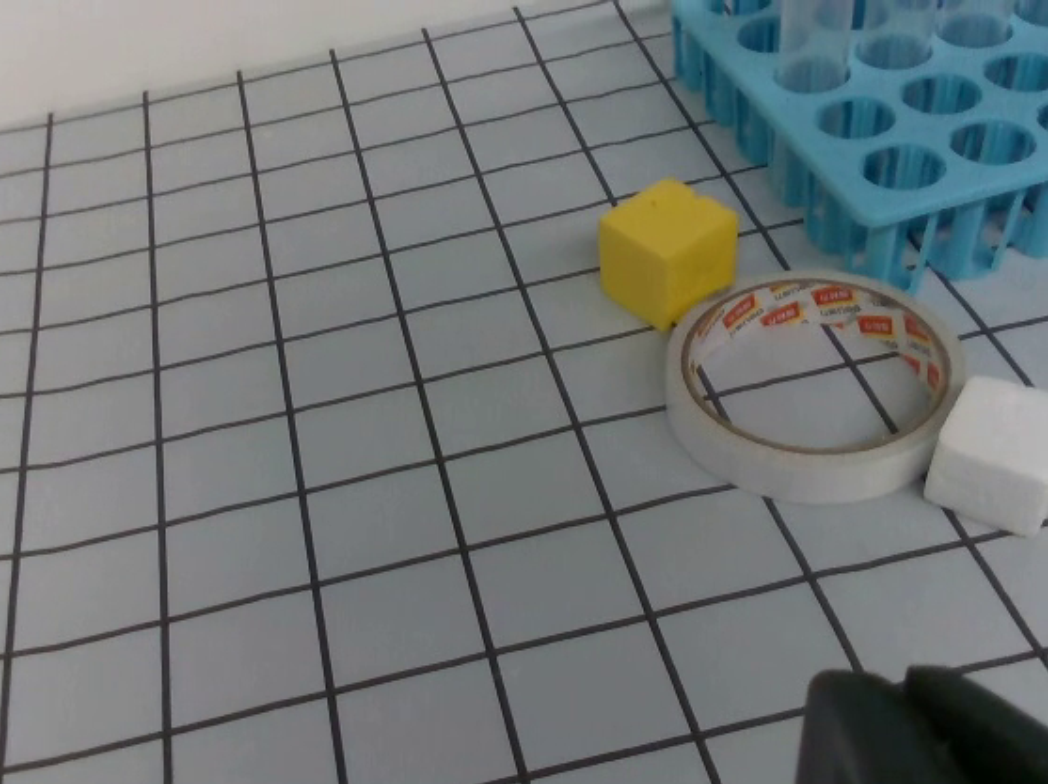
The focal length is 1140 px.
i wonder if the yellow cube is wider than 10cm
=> No.
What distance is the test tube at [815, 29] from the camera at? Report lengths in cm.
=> ~43.6cm.
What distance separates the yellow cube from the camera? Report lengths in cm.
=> ~41.7cm.
